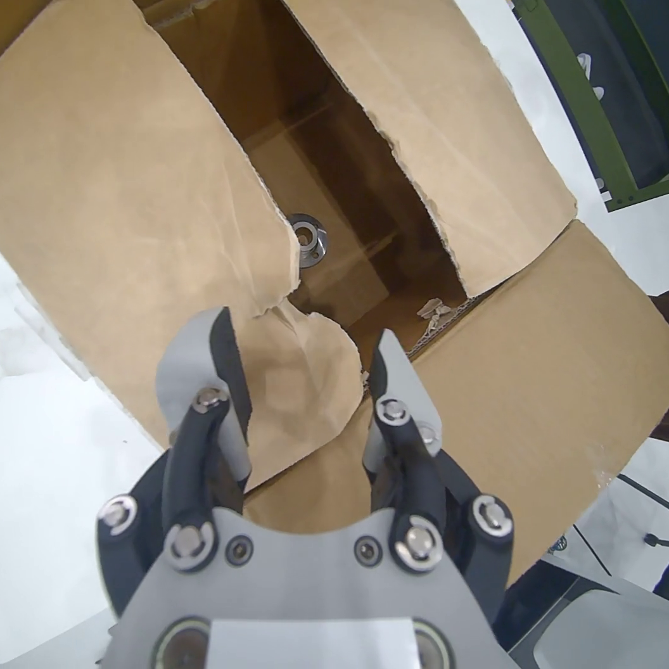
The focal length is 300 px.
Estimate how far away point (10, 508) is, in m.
0.27
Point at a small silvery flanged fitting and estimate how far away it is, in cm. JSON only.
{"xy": [310, 237], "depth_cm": 31.0}
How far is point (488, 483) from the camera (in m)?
0.16
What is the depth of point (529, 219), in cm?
17.1
